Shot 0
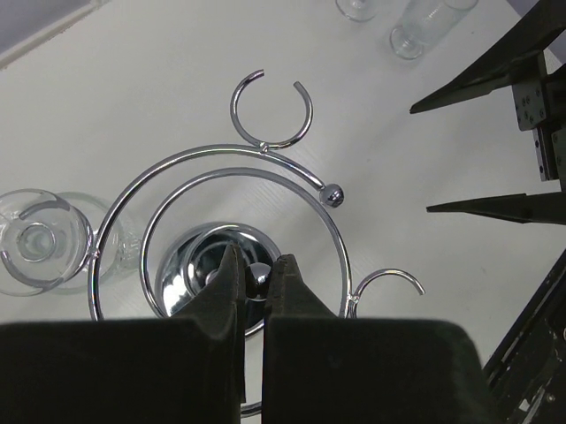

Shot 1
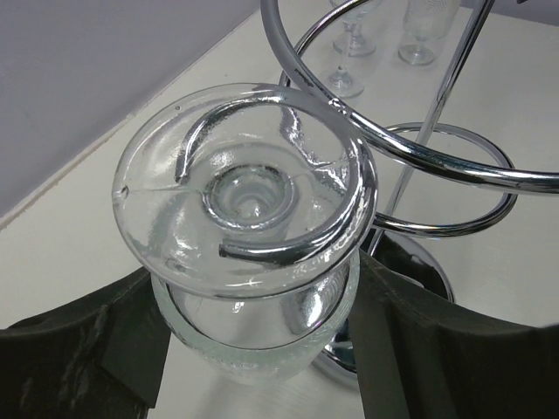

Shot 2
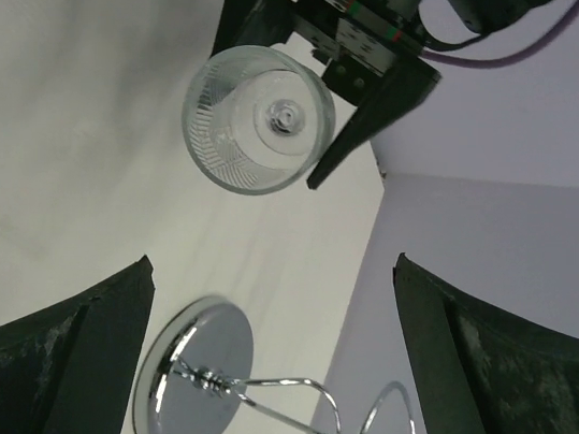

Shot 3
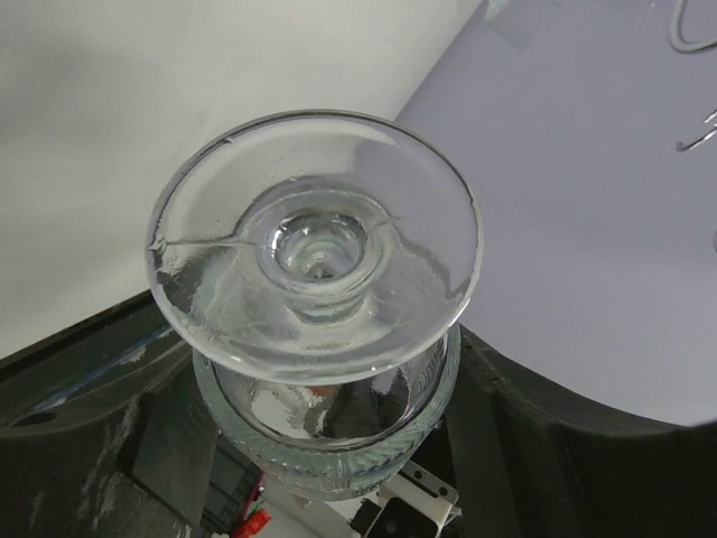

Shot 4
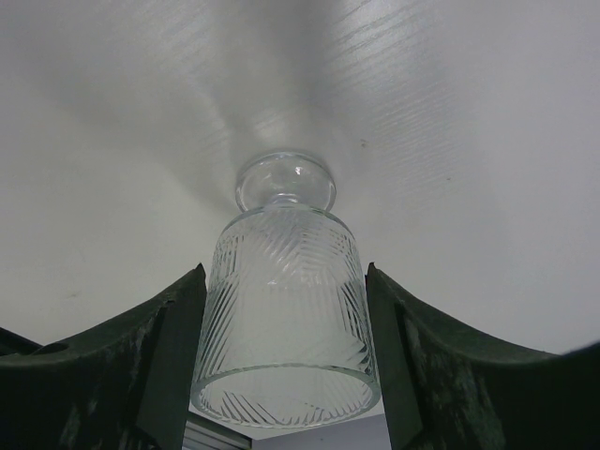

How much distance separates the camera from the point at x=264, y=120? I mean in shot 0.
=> approx. 463 mm
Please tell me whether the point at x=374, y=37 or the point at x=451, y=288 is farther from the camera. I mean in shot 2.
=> the point at x=374, y=37
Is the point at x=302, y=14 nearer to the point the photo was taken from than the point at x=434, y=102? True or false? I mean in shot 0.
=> false
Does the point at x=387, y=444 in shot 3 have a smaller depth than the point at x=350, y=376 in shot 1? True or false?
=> true
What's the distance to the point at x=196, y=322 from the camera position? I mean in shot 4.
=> approx. 128 mm
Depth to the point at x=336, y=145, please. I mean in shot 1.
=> approx. 89 mm
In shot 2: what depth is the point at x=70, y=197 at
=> approx. 266 mm
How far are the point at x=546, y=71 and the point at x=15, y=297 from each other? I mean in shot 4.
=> approx. 362 mm
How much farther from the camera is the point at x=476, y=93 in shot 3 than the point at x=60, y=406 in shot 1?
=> 767 mm
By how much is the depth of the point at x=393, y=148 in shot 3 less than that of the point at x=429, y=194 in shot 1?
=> 269 mm
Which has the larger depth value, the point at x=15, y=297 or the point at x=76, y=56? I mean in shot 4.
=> the point at x=15, y=297
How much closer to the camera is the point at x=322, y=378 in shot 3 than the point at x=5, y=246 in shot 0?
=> 96 mm
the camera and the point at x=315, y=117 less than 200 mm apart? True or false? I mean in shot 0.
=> false
